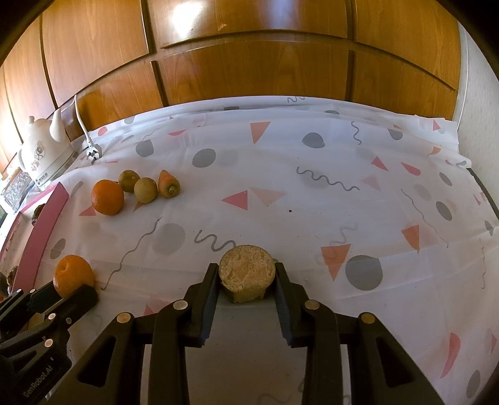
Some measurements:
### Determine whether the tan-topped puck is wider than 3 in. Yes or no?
No

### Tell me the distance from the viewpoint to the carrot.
6.8 in

